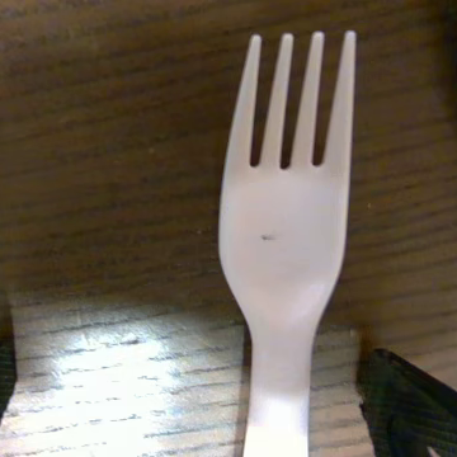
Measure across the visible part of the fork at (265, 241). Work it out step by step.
Actual span: about 2.7 cm
Edges: (219, 239), (345, 247)
Apparent span = sqrt((345 - 219)^2 + (247 - 239)^2) = 126 px
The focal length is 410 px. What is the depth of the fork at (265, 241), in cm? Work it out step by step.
Distance = focal length * actual span / apparent span = 410 * 2.7 / 126 = 8.8 cm
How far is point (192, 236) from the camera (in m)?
0.088
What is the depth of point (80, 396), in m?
0.098
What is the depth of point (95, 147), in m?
0.084
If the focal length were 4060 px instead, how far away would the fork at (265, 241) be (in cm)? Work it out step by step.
Distance = focal length * actual span / apparent span = 4060 * 2.7 / 126 = 87.0 cm
